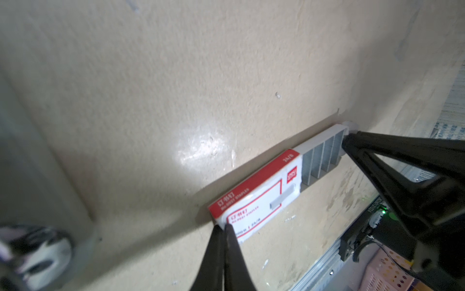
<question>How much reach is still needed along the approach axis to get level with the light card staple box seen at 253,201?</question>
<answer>0.010 m</answer>
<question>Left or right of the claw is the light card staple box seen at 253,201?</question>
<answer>right</answer>
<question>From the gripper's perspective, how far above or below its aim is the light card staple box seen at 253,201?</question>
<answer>up 0.013 m</answer>
